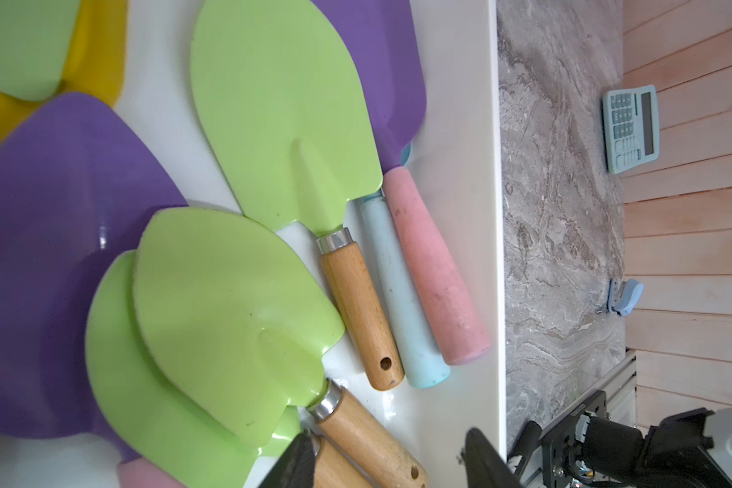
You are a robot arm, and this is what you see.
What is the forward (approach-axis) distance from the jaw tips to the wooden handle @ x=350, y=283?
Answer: 7.4 cm
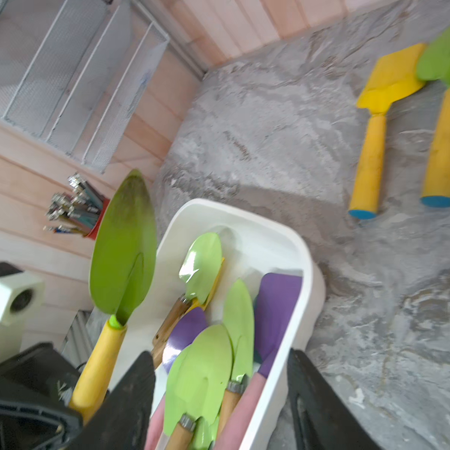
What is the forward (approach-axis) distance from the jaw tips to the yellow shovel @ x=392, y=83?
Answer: 23.6 cm
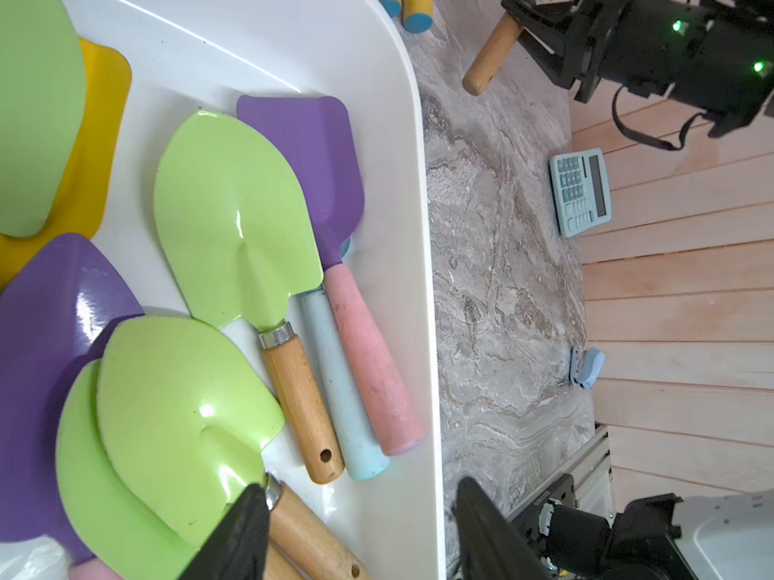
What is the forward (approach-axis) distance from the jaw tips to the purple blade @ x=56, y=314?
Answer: 5.4 cm
